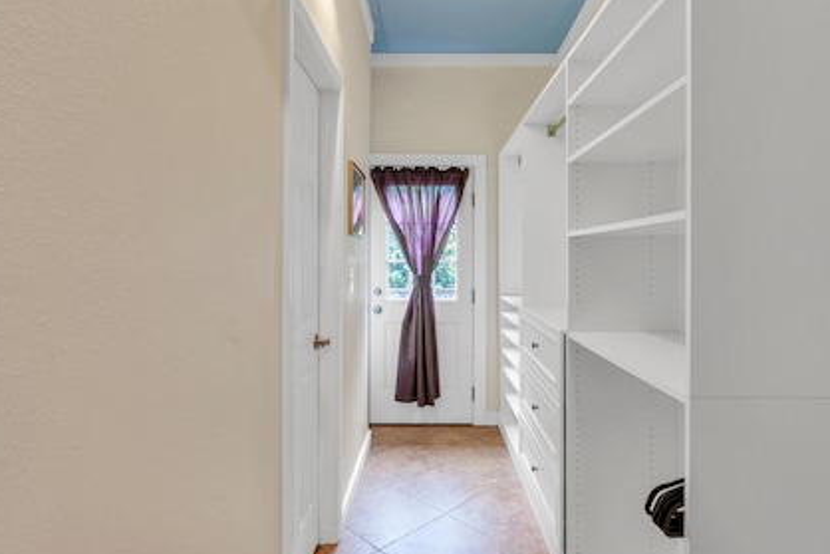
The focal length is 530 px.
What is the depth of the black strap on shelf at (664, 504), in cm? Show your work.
Opposite edges: (672, 479), (672, 538)
True size ≈ 15.1 cm
Size in the image = 538 - 479 = 59 px
Depth = focal length * true size / size in the image = 530 * 15.1 / 59 = 135.6 cm
